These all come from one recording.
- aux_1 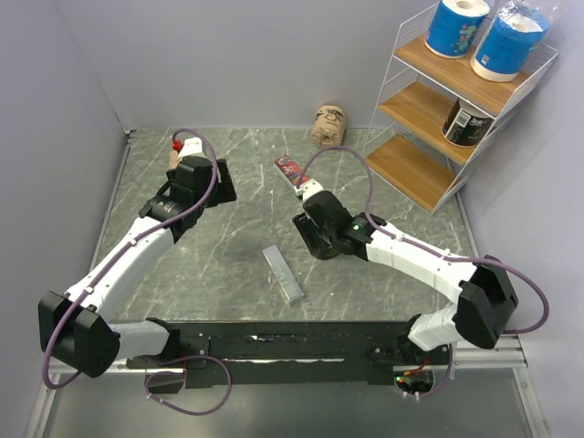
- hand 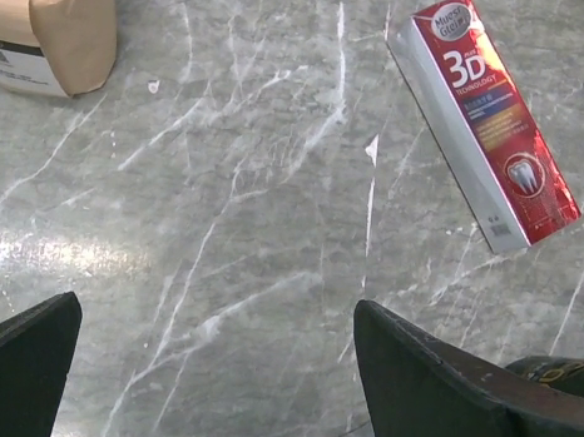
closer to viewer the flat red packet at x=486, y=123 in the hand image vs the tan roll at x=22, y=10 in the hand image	the tan roll
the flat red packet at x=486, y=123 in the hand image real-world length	19.5 cm
